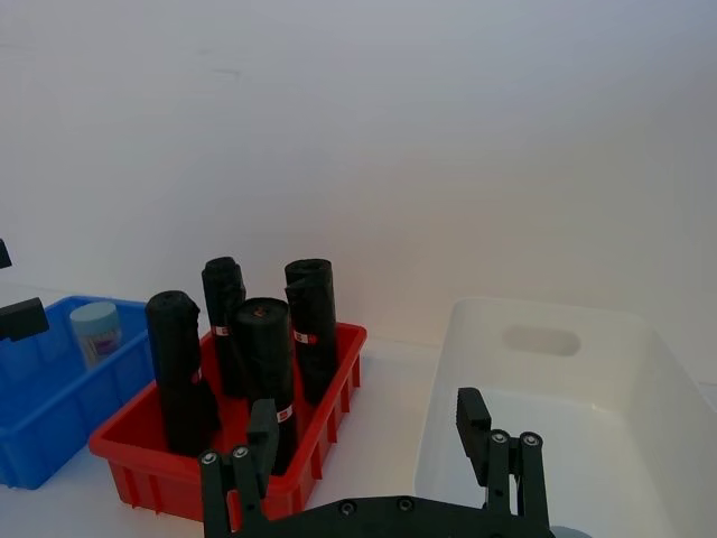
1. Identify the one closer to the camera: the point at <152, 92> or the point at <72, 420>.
The point at <72, 420>
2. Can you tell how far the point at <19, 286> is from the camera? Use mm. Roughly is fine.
778 mm
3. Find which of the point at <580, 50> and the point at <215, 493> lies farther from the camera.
The point at <580, 50>
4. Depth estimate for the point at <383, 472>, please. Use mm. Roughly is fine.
406 mm
